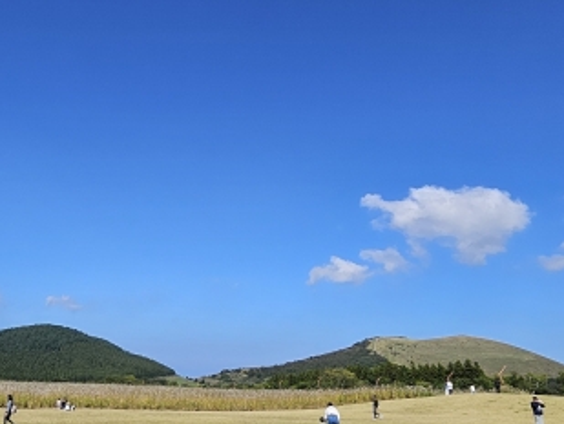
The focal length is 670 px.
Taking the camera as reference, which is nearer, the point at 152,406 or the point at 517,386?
the point at 152,406

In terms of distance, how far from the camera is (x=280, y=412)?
5117 centimetres

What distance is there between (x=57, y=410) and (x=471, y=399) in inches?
1188

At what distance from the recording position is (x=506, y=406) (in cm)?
4642

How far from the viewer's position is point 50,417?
38.5 meters

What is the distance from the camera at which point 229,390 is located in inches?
3135

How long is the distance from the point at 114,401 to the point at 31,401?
6967mm

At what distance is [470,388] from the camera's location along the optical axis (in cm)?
7260

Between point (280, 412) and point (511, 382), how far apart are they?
38977mm

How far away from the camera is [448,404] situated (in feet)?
163

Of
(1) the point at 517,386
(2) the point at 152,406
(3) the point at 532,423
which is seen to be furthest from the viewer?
(1) the point at 517,386

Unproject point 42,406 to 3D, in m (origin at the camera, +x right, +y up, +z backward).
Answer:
(-18.91, -15.39, -50.94)

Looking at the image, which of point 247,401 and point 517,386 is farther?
point 517,386

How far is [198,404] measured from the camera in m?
53.7

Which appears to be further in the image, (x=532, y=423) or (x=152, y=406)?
(x=152, y=406)

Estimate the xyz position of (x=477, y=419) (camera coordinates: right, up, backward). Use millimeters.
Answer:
(10274, -11243, -39206)

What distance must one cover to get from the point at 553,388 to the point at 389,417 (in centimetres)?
3582

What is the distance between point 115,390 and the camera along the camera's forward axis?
68964mm

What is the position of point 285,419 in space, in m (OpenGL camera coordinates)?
(-0.02, -12.18, -40.45)

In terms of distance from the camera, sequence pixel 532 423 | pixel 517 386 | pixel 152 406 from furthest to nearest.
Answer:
pixel 517 386, pixel 152 406, pixel 532 423

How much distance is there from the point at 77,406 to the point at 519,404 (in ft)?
105

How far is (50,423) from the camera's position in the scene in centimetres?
3344

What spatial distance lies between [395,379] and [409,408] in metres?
35.7
